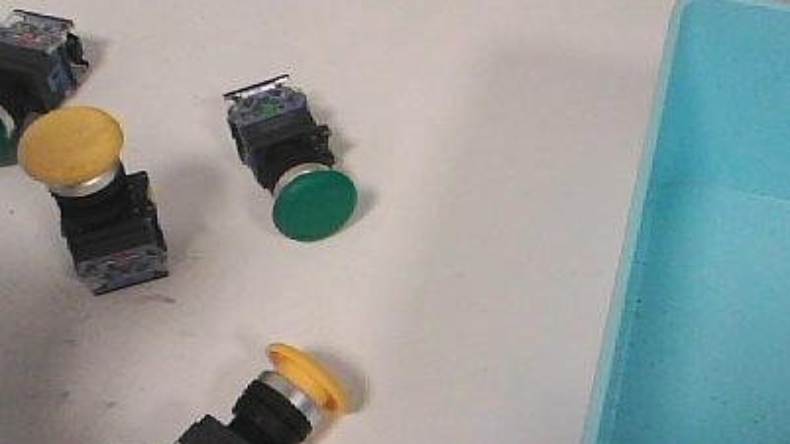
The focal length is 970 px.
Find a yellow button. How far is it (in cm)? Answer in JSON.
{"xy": [69, 146], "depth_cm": 36.7}
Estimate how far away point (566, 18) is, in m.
0.519
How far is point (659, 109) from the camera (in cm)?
33.7
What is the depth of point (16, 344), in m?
0.412
